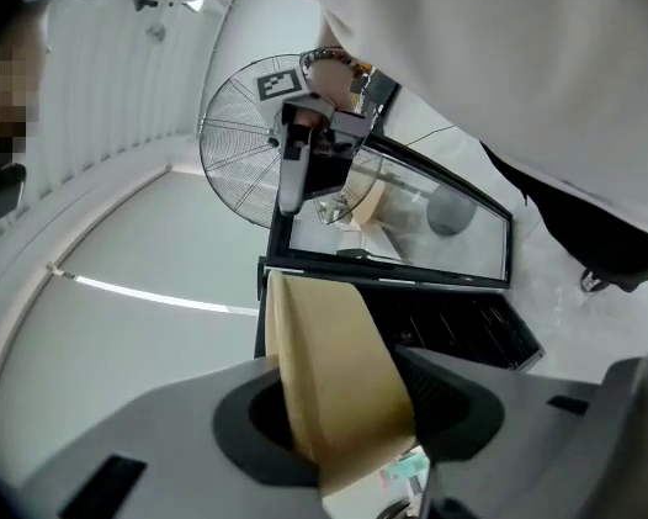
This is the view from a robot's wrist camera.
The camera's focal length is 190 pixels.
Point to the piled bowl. Not in view
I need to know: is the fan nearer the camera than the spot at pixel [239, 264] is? Yes
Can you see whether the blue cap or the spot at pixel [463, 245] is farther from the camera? Can't see any blue cap
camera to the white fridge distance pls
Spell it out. Not visible
